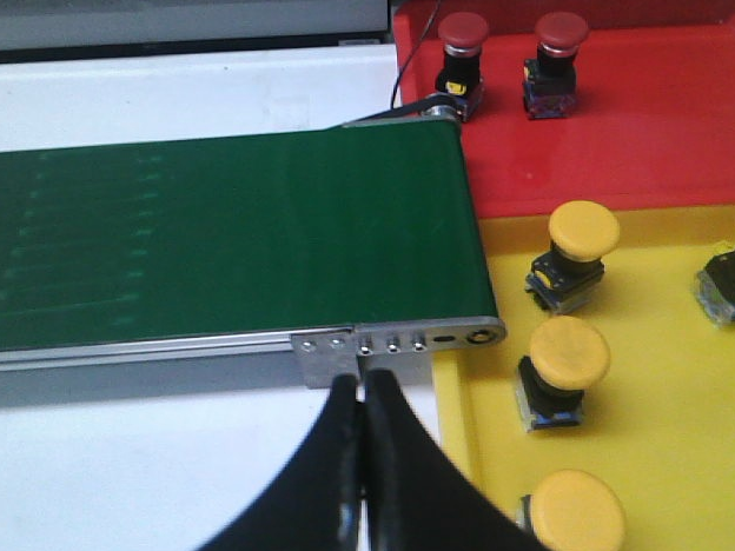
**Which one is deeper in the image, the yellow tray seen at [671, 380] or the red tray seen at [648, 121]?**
red tray

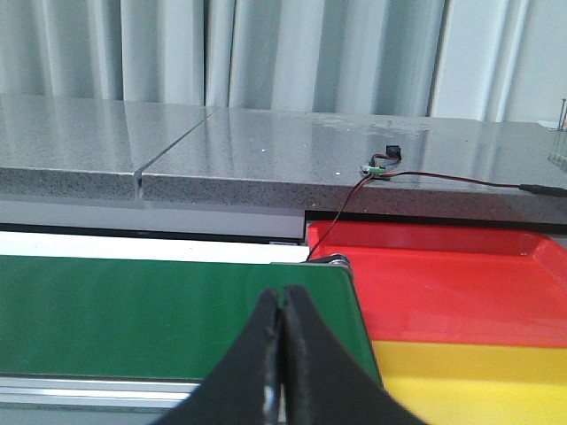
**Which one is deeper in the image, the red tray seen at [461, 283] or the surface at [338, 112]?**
surface at [338, 112]

